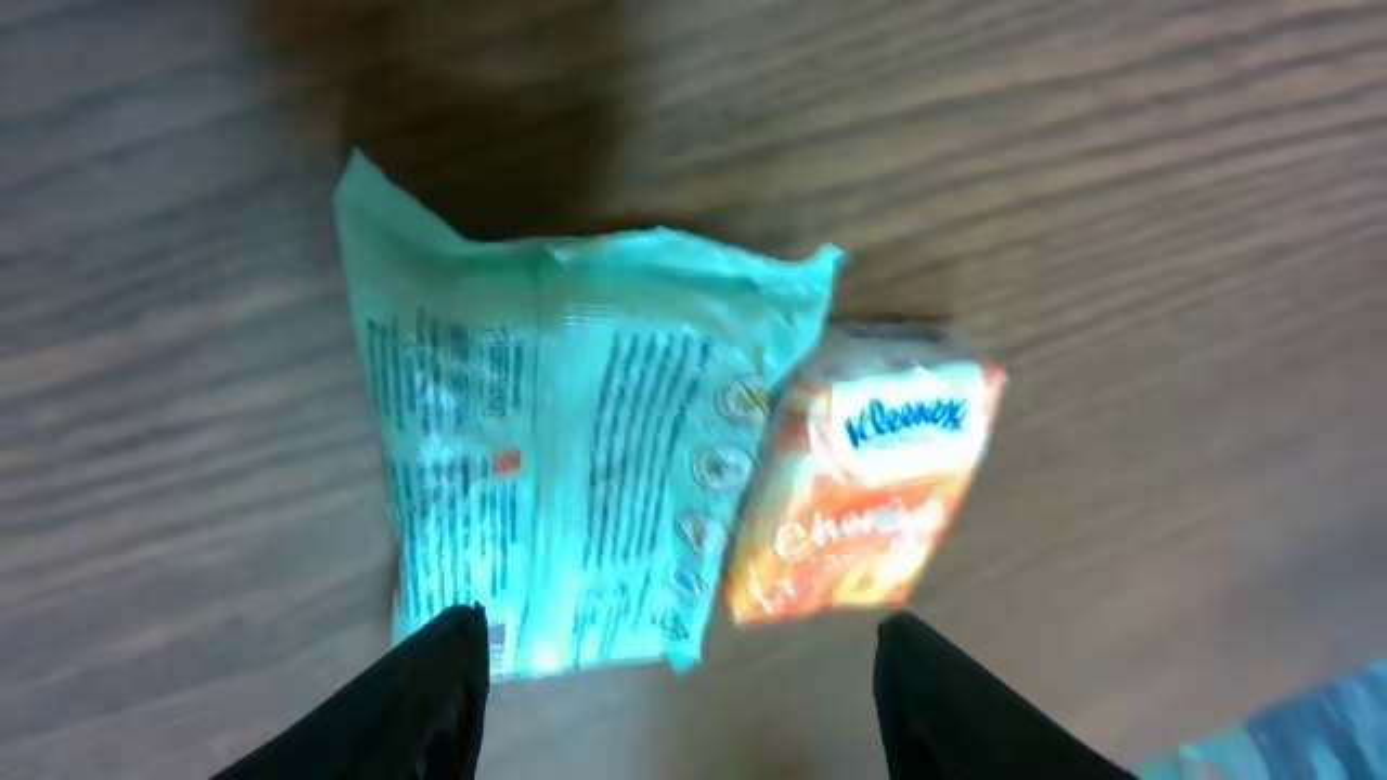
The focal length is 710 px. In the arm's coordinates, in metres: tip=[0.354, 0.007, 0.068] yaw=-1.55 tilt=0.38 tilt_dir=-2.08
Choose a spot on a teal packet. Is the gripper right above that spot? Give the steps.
Teal packet: at (551, 443)
Going straight down, the gripper lands at: (611, 447)
Gap right in the image ≈ -0.010 m
Gap up in the image ≈ 0.003 m
Image right, in the arm's axes = (cos(yaw), sin(yaw)) = (cos(-1.55), sin(-1.55)) = (0.021, -1.000)
Image up, in the arm's axes = (-sin(yaw), cos(yaw)) = (1.000, 0.021)
Move = gap right * image right + gap up * image up = -0.010 * (0.021, -1.000) + 0.003 * (1.000, 0.021) = (0.003, 0.010) m
New position = tip + move = (0.354, 0.007) + (0.003, 0.010) = (0.357, 0.017) m
Distance to move = sqrt(0.003^2 + 0.010^2) = 0.010 m
Lined up (within 0.02 m)? 0.010 < 0.02, so yes
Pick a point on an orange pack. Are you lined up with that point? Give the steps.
Orange pack: at (870, 503)
Going straight down, the gripper lands at: (611, 447)
Gap right in the image ≈ 0.057 m
Gap up in the image ≈ -0.029 m
Image right, in the arm's axes = (cos(yaw), sin(yaw)) = (cos(-1.55), sin(-1.55)) = (0.021, -1.000)
Image up, in the arm's axes = (-sin(yaw), cos(yaw)) = (1.000, 0.021)
Move = gap right * image right + gap up * image up = 0.057 * (0.021, -1.000) + (-0.029) * (1.000, 0.021) = (-0.028, -0.058) m
New position = tip + move = (0.354, 0.007) + (-0.028, -0.058) = (0.326, -0.051) m
Distance to move = sqrt((-0.028)^2 + (-0.058)^2) = 0.064 m
Lined up (within 0.02 m)? 0.064 >= 0.02, so no
